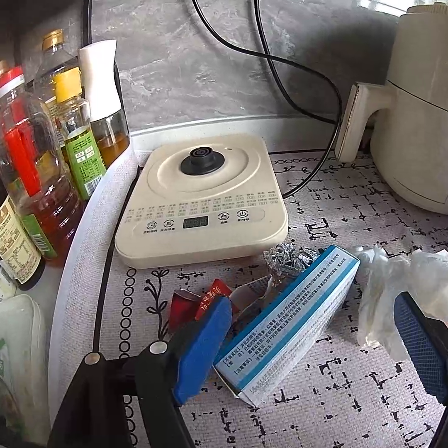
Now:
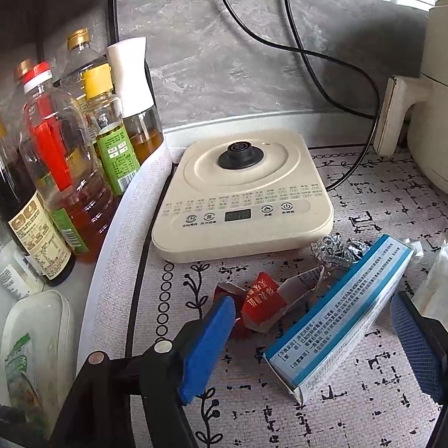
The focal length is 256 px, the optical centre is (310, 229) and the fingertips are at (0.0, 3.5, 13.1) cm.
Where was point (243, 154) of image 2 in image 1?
[205, 160]
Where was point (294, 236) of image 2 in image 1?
[248, 244]
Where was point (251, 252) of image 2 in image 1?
[208, 259]
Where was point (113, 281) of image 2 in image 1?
[80, 286]
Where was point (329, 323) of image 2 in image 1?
[271, 332]
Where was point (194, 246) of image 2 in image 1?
[154, 252]
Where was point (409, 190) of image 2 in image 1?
[368, 196]
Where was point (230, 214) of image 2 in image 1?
[188, 221]
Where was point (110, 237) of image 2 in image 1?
[76, 242]
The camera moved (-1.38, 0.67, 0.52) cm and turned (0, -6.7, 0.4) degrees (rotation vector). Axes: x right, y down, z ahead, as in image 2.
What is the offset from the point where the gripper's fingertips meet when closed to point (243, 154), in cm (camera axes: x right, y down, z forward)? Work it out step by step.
Same point in image 1: (205, 160)
Lens distortion: too large to triangulate
Depth by eye: about 28.3 cm
Right of the camera: about -7.8 cm
Down from the camera: about -8.8 cm
Offset = (right, down, depth) - fingertips = (-7.8, -8.8, 28.3) - (0.0, 3.5, 13.1) = (-7.8, -12.3, 15.2) cm
Would closing now pinch that exact spot? no
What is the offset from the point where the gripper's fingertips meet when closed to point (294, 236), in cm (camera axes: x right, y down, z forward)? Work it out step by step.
Same point in image 1: (248, 244)
Lens distortion: too large to triangulate
Depth by eye: about 20.5 cm
Right of the camera = (x - centre x) * depth / focal length = (294 - 310) * 20.5 / 256 = -1.3 cm
Down from the camera = (y - centre y) * depth / focal length = (236 - 229) * 20.5 / 256 = 0.6 cm
Offset = (right, down, depth) - fingertips = (-1.3, 0.6, 20.5) - (0.0, 3.5, 13.1) = (-1.3, -2.9, 7.4) cm
Would closing now pinch that exact spot? no
